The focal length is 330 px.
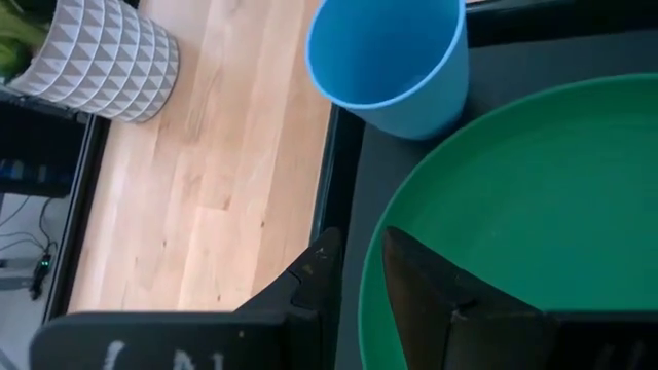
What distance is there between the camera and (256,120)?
32.3 centimetres

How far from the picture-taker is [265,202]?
301 mm

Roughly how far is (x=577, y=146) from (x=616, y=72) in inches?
1.98

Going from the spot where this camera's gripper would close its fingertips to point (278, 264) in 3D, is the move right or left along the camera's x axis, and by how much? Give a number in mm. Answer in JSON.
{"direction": "left", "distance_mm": 56}

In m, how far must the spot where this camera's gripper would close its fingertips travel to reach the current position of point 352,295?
0.150

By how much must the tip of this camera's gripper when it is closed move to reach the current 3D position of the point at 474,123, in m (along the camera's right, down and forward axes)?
(0.072, -0.056, 0.081)

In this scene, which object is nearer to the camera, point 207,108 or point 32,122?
point 207,108

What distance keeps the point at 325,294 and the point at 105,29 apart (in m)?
0.380

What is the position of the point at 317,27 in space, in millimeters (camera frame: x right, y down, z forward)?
(-7, -84, 173)

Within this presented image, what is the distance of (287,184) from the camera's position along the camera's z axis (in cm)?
29.3

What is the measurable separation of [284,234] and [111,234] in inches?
10.30

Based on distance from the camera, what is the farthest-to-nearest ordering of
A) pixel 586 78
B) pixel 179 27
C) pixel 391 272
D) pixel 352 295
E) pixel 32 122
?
pixel 32 122, pixel 179 27, pixel 352 295, pixel 586 78, pixel 391 272

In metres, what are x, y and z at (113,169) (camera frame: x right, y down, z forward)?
(-0.283, -0.024, 0.428)

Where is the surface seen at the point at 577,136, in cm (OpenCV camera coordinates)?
(14.0, -2.9, 18.8)

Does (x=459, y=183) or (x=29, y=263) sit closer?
(x=459, y=183)

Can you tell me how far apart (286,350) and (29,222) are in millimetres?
2931

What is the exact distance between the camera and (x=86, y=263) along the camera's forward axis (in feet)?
1.389

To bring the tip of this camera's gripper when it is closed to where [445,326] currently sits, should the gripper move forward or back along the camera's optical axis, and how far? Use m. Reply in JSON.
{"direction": "back", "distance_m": 0.049}

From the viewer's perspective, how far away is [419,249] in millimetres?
86

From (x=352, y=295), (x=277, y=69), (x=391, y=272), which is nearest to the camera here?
(x=391, y=272)

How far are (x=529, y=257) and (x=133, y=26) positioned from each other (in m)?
0.418

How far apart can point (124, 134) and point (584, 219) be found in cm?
48.7

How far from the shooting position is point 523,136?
0.642ft

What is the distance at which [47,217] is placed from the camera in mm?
2171

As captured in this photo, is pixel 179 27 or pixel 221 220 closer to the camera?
pixel 221 220

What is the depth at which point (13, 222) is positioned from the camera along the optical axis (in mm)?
2135

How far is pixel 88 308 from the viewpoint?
0.404 meters
